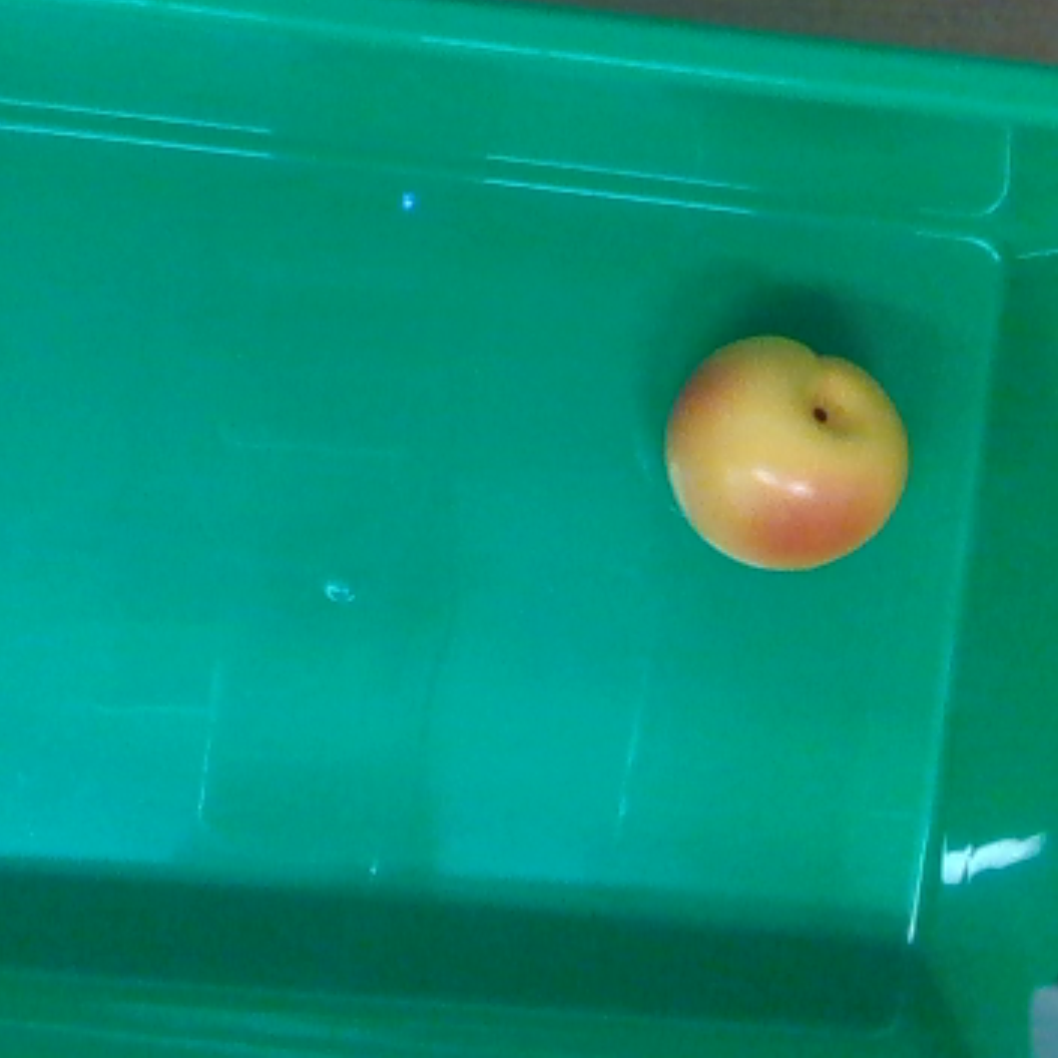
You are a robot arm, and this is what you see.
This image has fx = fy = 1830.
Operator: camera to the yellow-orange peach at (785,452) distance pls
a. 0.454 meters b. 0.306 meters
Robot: a
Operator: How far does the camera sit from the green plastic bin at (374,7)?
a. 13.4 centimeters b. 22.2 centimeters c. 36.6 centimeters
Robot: c
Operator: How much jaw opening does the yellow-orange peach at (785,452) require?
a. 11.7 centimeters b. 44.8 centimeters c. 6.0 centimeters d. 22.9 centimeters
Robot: c
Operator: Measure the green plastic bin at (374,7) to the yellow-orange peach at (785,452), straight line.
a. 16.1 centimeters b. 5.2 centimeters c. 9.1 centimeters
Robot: a
